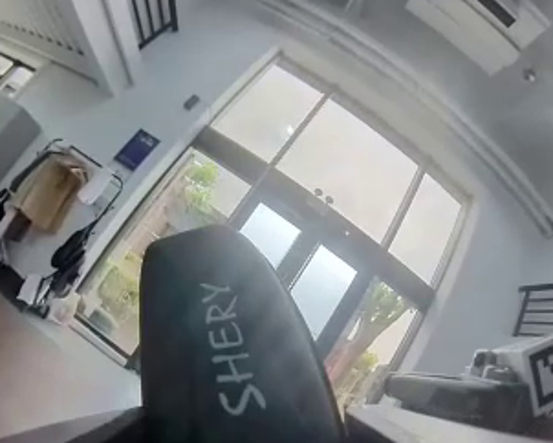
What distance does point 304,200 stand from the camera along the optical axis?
3.29 m

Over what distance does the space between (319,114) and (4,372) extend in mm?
3993

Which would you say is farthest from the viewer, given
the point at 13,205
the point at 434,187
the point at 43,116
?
the point at 434,187

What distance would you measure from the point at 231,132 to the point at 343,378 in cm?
321.1

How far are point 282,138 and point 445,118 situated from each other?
2.18 metres

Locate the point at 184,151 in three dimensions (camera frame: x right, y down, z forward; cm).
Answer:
(-106.0, -84.9, 313.2)

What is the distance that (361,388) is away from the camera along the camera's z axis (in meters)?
2.80

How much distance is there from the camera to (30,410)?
0.29m

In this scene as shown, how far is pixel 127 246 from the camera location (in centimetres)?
280.0

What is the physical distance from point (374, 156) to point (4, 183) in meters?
4.56

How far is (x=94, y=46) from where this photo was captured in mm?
2230

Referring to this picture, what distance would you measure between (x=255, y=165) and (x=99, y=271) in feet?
7.10

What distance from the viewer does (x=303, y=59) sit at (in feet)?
12.53

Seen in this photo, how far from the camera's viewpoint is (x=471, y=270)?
321.8 centimetres

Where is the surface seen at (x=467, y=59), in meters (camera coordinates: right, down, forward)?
(2.669, -2.325, 3.352)

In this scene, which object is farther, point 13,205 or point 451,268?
point 451,268

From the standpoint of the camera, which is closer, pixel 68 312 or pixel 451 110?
pixel 68 312

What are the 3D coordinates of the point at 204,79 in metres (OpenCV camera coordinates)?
(-0.838, -1.759, 3.209)

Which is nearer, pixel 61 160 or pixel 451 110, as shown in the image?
pixel 61 160

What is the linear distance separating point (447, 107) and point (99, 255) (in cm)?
459.6

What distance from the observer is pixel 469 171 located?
3748mm

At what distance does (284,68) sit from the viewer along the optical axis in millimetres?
3892

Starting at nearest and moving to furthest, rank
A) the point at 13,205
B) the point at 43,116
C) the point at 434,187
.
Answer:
1. the point at 13,205
2. the point at 43,116
3. the point at 434,187
